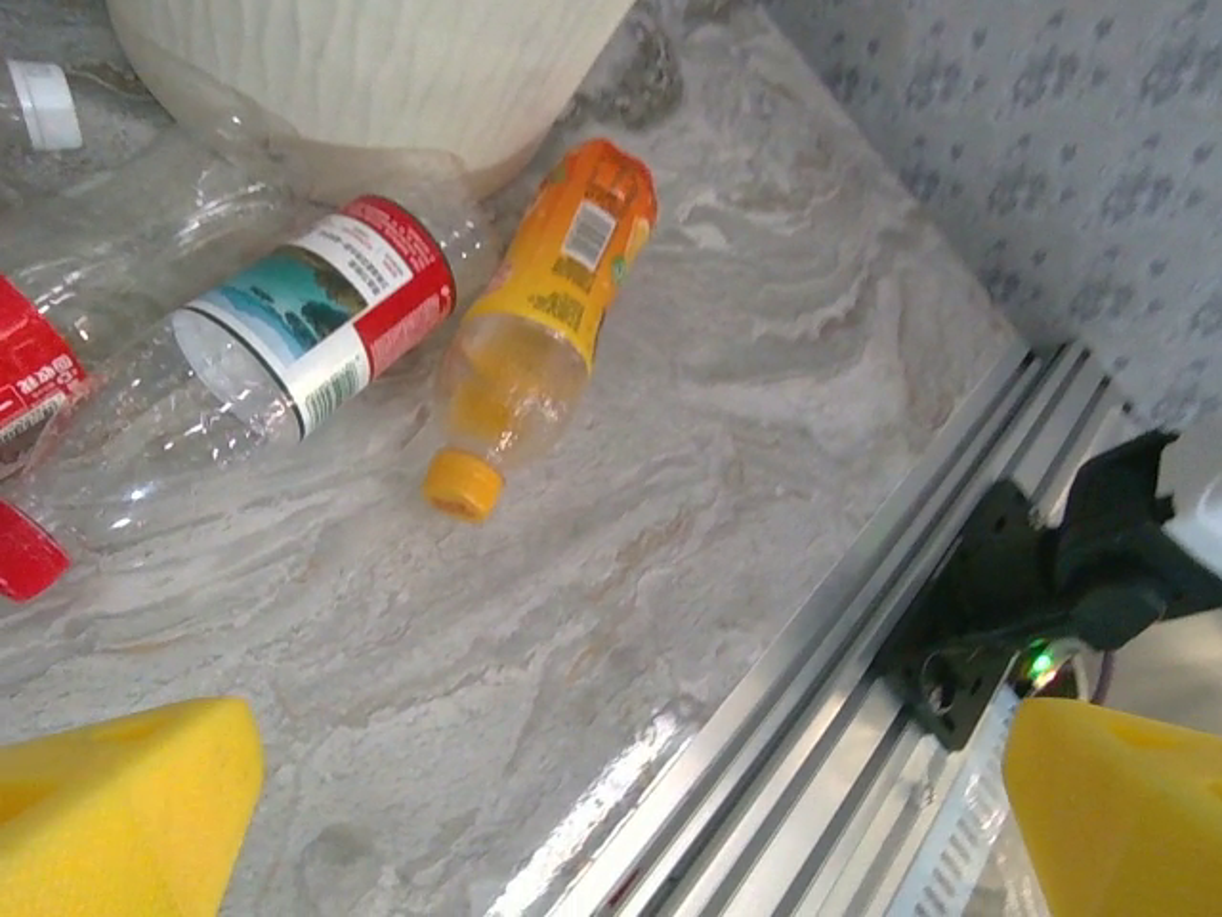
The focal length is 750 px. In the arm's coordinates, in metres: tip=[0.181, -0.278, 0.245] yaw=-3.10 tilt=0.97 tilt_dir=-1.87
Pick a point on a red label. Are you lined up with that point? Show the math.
Red label: at (41, 371)
Where the gripper would land if it went straight down: (358, 786)
Error right in the picture ≈ -0.125 m
Error up in the picture ≈ 0.120 m
Picture right, in the arm's axes = (cos(yaw), sin(yaw)) = (cos(-3.10), sin(-3.10)) = (-0.999, -0.042)
Picture up, in the arm's axes = (-sin(yaw), cos(yaw)) = (0.042, -0.999)
Move = error right × picture right + error up × picture up = -0.125 × (-0.999, -0.042) + 0.120 × (0.042, -0.999) = (0.130, -0.115) m
Goal = tip + move = (0.181, -0.278) + (0.130, -0.115) = (0.311, -0.393) m
Length of the move = √(0.130² + (-0.115)²) = 0.174 m
Lined up (within 0.02 m)? 0.174 ≥ 0.02, so no
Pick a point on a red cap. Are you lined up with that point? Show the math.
Red cap: at (35, 562)
Where the gripper would land if it went straight down: (358, 786)
Error right in the picture ≈ -0.111 m
Error up in the picture ≈ 0.060 m
Picture right, in the arm's axes = (cos(yaw), sin(yaw)) = (cos(-3.10), sin(-3.10)) = (-0.999, -0.042)
Picture up, in the arm's axes = (-sin(yaw), cos(yaw)) = (0.042, -0.999)
Move = error right × picture right + error up × picture up = -0.111 × (-0.999, -0.042) + 0.060 × (0.042, -0.999) = (0.113, -0.055) m
Goal = tip + move = (0.181, -0.278) + (0.113, -0.055) = (0.294, -0.333) m
Length of the move = √(0.113² + (-0.055)²) = 0.126 m
Lined up (within 0.02 m)? 0.126 ≥ 0.02, so no
